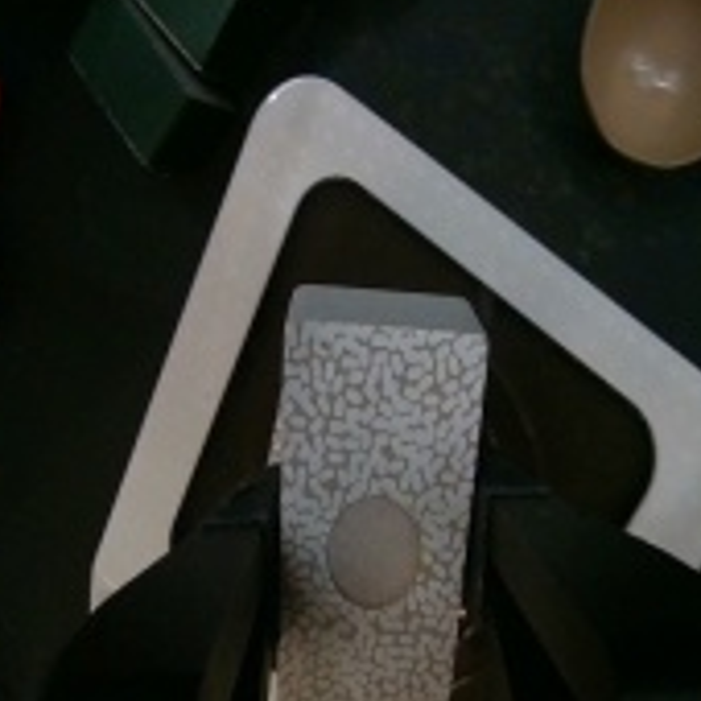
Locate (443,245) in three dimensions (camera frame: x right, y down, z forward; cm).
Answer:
(2.7, -2.3, 19.3)

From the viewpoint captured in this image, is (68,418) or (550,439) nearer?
(550,439)

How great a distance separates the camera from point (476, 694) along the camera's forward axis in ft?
0.685

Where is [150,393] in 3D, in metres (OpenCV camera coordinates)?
(-0.075, 0.012, 0.239)

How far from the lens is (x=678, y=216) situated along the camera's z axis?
0.189 meters

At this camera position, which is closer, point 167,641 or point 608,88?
point 167,641

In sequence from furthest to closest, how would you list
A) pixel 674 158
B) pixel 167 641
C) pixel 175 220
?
1. pixel 175 220
2. pixel 674 158
3. pixel 167 641

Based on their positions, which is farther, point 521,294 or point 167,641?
point 521,294

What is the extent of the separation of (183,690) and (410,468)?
5.5 centimetres

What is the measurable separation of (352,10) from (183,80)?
0.183 ft

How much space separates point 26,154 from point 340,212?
5.02 inches

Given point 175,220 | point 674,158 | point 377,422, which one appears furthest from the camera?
point 175,220

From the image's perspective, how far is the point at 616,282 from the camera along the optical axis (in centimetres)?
19.4

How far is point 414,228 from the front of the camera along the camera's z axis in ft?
0.649

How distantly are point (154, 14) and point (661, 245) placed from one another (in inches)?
6.02

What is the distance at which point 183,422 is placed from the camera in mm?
222

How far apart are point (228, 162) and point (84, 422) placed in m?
0.096

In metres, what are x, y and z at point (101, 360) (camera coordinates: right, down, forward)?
(-0.095, 0.003, 0.244)

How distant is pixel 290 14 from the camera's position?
0.673 feet

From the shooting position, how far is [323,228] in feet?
0.669

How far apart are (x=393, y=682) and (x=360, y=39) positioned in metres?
0.148

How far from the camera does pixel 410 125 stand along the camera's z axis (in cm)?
20.6

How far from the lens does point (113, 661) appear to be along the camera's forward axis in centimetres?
7.5
